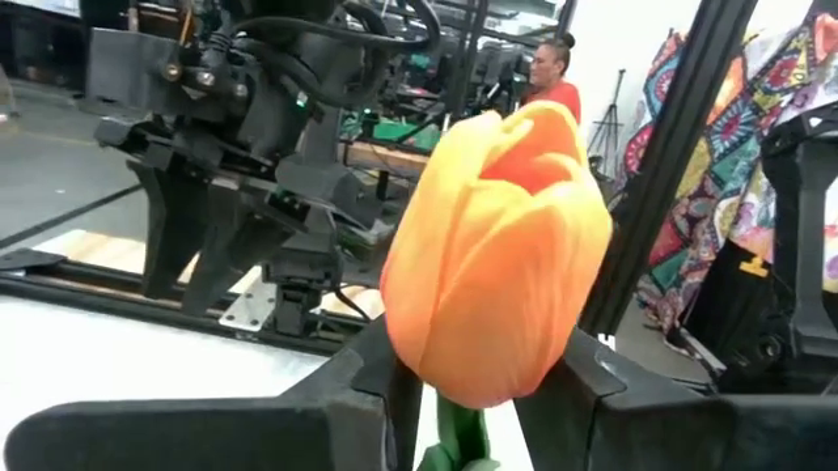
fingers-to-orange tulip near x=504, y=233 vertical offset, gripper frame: Up: 1.4 in.
